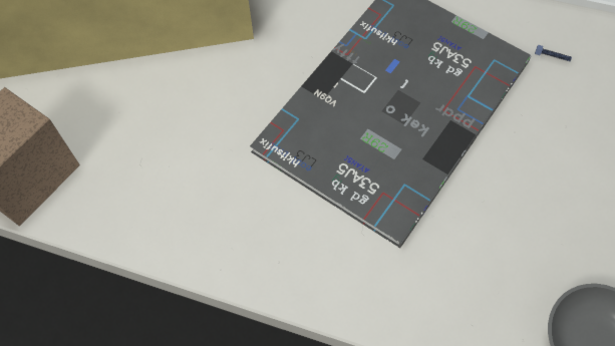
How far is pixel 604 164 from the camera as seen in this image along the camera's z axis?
664 millimetres

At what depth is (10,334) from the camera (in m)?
1.43

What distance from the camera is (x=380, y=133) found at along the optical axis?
2.197 ft

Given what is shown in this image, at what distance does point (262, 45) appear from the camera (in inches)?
28.80

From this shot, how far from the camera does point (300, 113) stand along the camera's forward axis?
2.234ft

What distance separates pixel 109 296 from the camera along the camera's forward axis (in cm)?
146.1

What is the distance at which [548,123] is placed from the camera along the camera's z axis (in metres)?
0.69

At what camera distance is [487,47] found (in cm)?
71.0

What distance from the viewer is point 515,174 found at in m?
0.66
